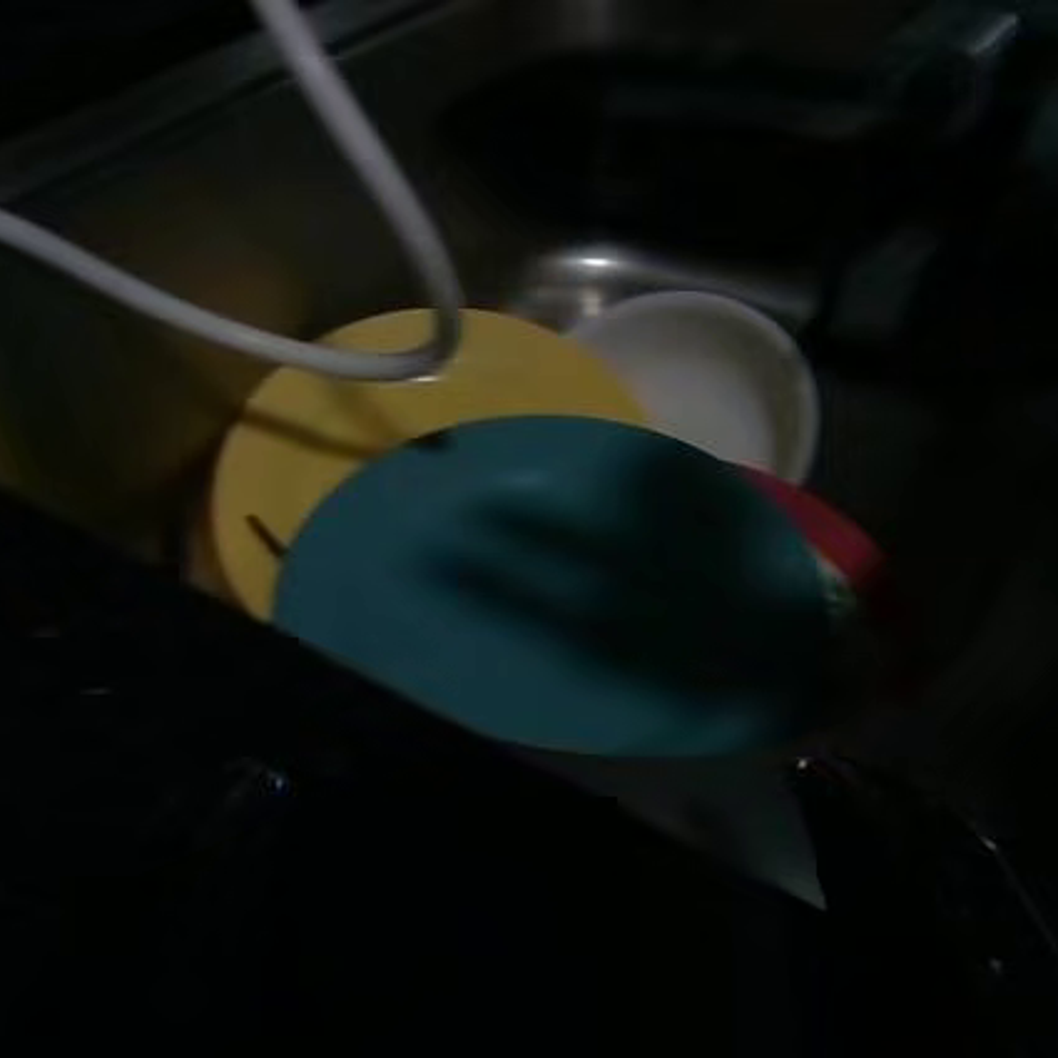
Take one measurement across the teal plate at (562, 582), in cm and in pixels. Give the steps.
Actual size: about 20.7 cm
Opposite edges: (303, 530), (830, 636)
Size in the image = sqrt((830 - 303)^2 + (636 - 530)^2) = 538 px
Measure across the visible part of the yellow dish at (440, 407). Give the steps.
Actual size: about 19.4 cm
Opposite edges: (212, 526), (570, 341)
Size in the image = sqrt((570 - 212)^2 + (526 - 341)^2) = 403 px
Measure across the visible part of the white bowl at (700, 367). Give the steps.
Actual size: about 12.1 cm
Opposite edges: (593, 318), (817, 420)
Size in the image = sqrt((817 - 593)^2 + (420 - 318)^2) = 246 px
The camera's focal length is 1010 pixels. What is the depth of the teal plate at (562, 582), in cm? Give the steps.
Depth = focal length * actual size / size in the image = 1010 * 20.7 / 538 = 38.9 cm
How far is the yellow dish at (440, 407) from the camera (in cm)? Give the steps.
Depth = focal length * actual size / size in the image = 1010 * 19.4 / 403 = 48.6 cm
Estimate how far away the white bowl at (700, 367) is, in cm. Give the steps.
Depth = focal length * actual size / size in the image = 1010 * 12.1 / 246 = 49.7 cm
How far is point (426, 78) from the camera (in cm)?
47.9
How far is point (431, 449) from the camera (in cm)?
43.8
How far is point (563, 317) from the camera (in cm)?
57.8
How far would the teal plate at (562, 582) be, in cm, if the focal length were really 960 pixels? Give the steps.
Depth = focal length * actual size / size in the image = 960 * 20.7 / 538 = 36.9 cm
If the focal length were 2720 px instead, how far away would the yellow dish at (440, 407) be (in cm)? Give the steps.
Depth = focal length * actual size / size in the image = 2720 * 19.4 / 403 = 130.9 cm
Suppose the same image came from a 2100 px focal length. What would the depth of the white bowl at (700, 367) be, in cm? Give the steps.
Depth = focal length * actual size / size in the image = 2100 * 12.1 / 246 = 103.3 cm
